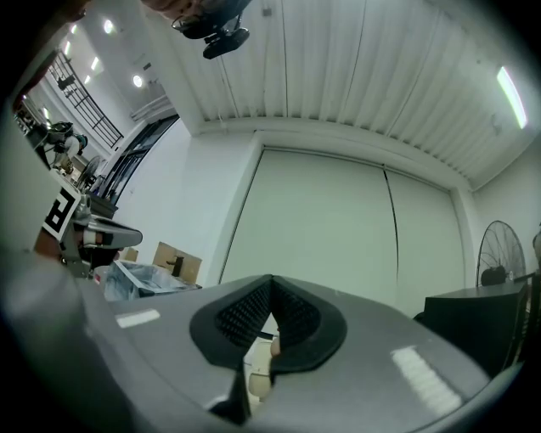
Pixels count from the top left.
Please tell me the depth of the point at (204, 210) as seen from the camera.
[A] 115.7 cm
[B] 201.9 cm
[A]
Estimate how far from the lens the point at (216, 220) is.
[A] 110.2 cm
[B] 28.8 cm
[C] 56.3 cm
[A]
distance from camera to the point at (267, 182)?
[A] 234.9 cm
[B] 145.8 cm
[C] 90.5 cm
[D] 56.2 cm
[B]
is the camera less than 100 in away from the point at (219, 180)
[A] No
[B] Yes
[B]
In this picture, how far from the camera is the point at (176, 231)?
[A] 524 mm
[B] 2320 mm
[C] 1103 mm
[C]
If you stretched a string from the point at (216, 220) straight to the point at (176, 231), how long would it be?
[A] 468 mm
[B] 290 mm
[A]
